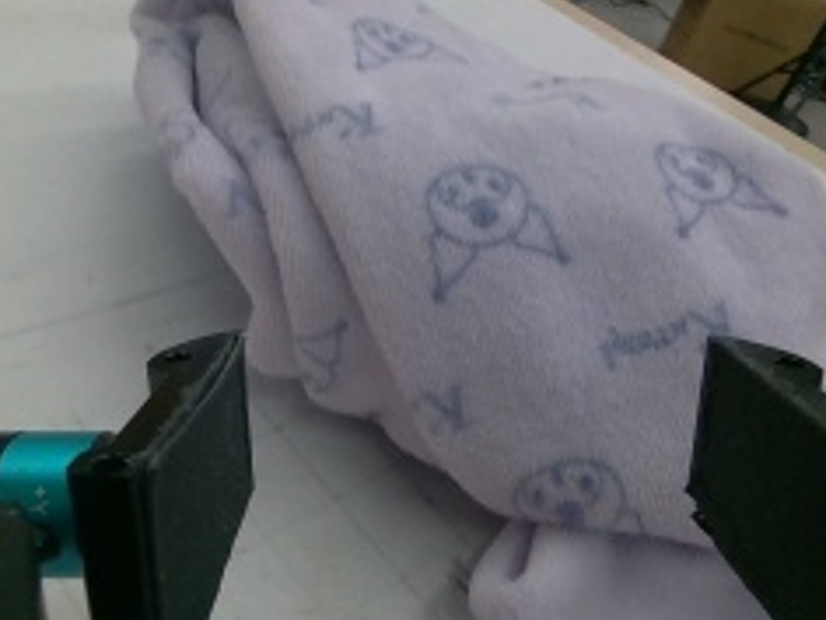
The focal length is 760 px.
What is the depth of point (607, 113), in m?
0.168
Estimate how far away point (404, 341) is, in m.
0.152
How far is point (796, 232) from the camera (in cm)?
16.5
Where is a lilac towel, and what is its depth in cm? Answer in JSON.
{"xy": [495, 225], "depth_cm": 15.3}
